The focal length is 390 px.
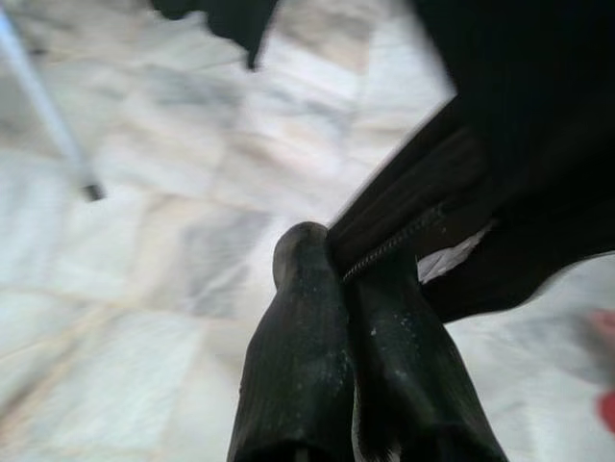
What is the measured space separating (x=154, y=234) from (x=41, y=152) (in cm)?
30.5

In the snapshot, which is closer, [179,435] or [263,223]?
[179,435]

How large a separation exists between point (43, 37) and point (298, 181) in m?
0.705

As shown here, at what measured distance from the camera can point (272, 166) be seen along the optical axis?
34.09 inches

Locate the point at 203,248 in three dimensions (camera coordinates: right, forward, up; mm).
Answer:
(-210, 769, -33)

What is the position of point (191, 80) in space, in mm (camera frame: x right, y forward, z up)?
(-284, 931, 368)

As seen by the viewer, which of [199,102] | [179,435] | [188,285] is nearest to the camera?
[179,435]

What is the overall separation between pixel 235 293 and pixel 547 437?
0.671 meters

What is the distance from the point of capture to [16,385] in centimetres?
60.5

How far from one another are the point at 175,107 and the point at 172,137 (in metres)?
0.085

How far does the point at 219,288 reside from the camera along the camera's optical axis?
0.742m

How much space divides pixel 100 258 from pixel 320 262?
77.8 cm

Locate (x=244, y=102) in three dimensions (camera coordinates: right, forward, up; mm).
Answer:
(-155, 929, 313)

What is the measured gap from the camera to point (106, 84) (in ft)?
2.887

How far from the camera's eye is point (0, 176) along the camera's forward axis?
0.776 metres

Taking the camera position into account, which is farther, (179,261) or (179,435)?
(179,261)

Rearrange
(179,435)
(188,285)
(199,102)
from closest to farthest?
(179,435) < (188,285) < (199,102)

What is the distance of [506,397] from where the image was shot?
2.492ft

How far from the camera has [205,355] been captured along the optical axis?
68.1cm

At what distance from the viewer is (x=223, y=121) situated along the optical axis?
892mm

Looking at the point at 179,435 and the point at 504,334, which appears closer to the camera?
the point at 179,435

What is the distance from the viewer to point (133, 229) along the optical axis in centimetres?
76.5

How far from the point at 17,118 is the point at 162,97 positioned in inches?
11.86
